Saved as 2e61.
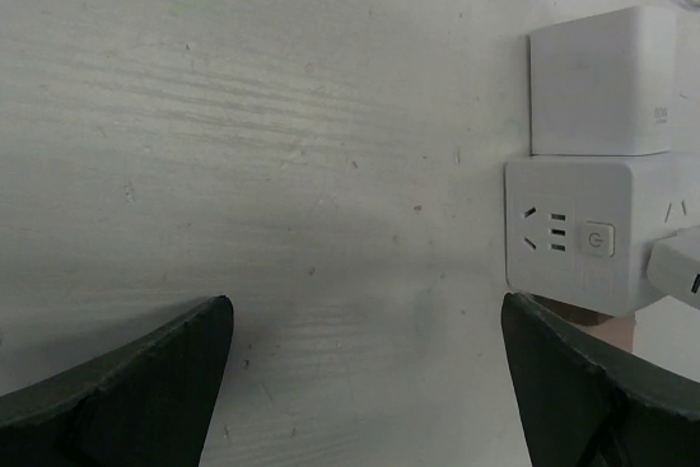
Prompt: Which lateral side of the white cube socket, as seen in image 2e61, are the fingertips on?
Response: left

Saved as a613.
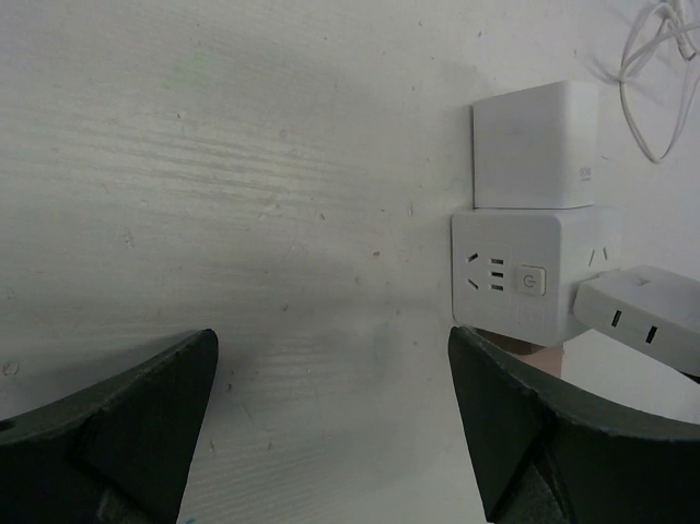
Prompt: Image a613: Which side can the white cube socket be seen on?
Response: right

